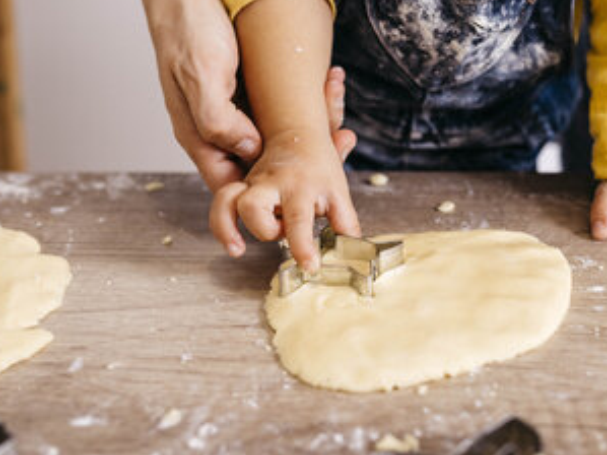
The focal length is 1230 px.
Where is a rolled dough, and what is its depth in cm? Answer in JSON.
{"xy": [425, 311], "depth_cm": 63.8}
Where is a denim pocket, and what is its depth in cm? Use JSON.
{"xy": [443, 19], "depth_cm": 77.4}
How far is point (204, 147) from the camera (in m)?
0.724
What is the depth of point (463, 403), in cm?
58.4
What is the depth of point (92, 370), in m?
0.607
